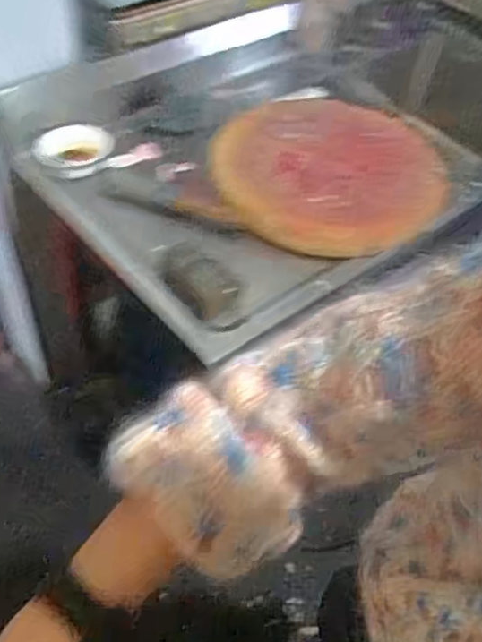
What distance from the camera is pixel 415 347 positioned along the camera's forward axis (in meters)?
0.33

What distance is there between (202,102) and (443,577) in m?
1.08

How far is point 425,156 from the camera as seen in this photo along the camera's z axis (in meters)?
1.19

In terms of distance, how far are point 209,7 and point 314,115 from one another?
0.934 feet

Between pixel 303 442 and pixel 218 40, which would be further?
pixel 218 40

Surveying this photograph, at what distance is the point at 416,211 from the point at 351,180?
0.409ft

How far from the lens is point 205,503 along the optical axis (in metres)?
0.36

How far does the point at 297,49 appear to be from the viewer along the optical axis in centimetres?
145.0

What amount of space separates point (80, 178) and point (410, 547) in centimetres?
85.7

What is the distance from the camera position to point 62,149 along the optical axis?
1081 millimetres

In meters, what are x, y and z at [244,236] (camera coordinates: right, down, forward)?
(0.005, -0.133, 1.001)

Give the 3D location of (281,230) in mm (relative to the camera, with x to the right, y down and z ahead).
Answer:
(66, -146, 1021)

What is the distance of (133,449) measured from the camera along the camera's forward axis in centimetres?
37.8

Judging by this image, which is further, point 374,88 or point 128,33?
point 374,88

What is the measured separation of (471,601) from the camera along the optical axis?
325mm

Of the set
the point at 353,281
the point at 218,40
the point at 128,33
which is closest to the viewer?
the point at 353,281

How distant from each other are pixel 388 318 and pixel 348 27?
3.921ft

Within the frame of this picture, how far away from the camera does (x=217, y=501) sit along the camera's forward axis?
35.8 centimetres

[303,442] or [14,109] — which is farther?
[14,109]

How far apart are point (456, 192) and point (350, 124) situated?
23.6 cm

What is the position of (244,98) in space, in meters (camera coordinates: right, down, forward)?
(0.006, -0.463, 1.321)

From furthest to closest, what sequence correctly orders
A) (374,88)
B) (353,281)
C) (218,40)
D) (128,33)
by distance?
(374,88), (218,40), (128,33), (353,281)

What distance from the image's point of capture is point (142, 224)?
106.0 centimetres
